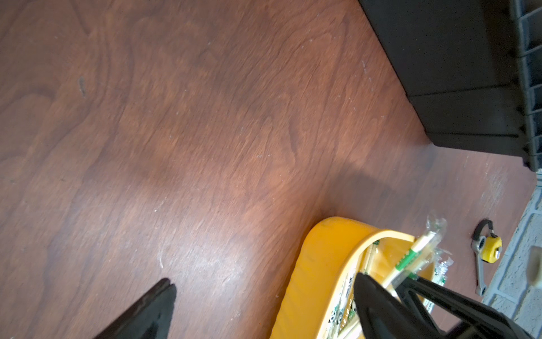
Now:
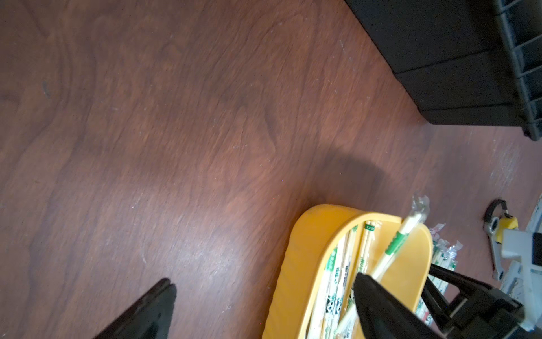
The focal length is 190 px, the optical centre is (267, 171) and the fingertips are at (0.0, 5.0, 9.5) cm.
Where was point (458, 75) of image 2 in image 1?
[469, 105]
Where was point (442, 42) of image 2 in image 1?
[458, 73]
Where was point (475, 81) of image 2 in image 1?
[485, 112]
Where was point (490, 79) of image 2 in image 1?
[500, 112]
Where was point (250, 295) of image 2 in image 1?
[258, 303]
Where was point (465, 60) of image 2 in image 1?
[477, 92]
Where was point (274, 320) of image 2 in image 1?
[282, 329]
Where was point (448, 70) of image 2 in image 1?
[461, 99]
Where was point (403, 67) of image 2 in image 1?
[417, 91]
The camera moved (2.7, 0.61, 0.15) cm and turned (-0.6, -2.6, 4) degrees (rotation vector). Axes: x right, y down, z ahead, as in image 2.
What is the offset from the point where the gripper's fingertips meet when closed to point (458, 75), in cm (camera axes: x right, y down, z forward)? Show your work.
Match in image 1: (469, 105)
Lens distortion: small
With the camera's turn undone = (469, 105) rotated by (0.6, 2.6, -4) degrees = (484, 84)
Parallax in x = 484 − 458 = 26 px
Pixels from centre = 484 − 267 = 217 px
Depth = (focal length × move right − pixels from centre × move ahead) ÷ parallax = (190 × 2.7 − 217 × 0.15) ÷ 26 = (513 − 32.55) ÷ 26 = 480.45 ÷ 26 = 18.5 cm
Right of the camera ≈ 18.6 cm
Down from the camera ≈ -8.8 cm
From the fingertips = (right, down, depth) − fingertips = (18.6, -8.8, 18.5) − (0.0, 5.0, 9.5) = (18.6, -13.8, 9.0) cm
Between the fingers? no
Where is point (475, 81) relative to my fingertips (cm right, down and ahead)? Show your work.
Match in image 1: (485, 112)
Lens distortion: small
With the camera's turn undone = (485, 112) rotated by (0.6, 2.6, -4) degrees = (502, 90)
Parallax in x = 502 − 475 = 27 px
Pixels from centre = 502 − 267 = 235 px
Depth = (focal length × move right − pixels from centre × move ahead) ÷ parallax = (190 × 2.7 − 235 × 0.15) ÷ 27 = (513 − 35.25) ÷ 27 = 477.75 ÷ 27 = 17.7 cm
Right of the camera ≈ 19.4 cm
Down from the camera ≈ -7.9 cm
From the fingertips = (right, down, depth) − fingertips = (19.4, -7.9, 17.7) − (0.0, 5.0, 9.5) = (19.4, -12.9, 8.2) cm
Between the fingers? no
